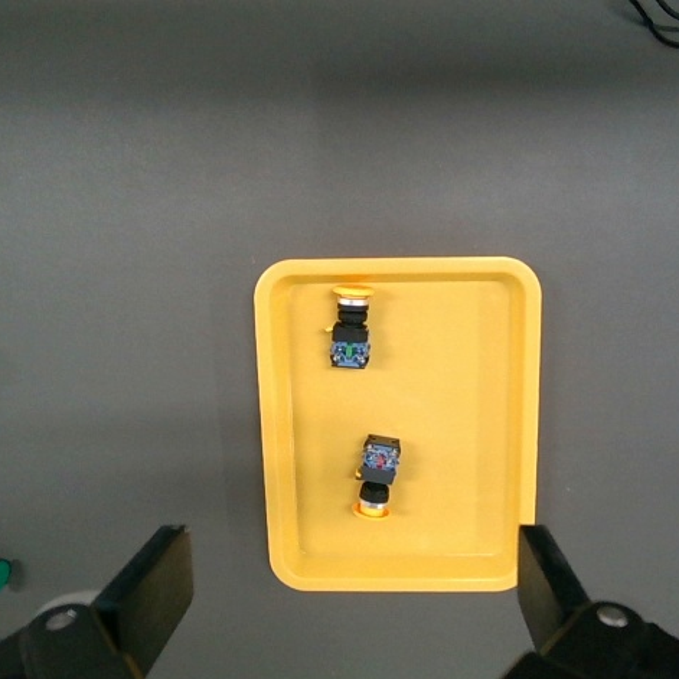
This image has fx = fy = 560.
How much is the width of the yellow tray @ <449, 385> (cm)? 26.3 cm
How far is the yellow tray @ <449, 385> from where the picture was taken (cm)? 55.6 cm
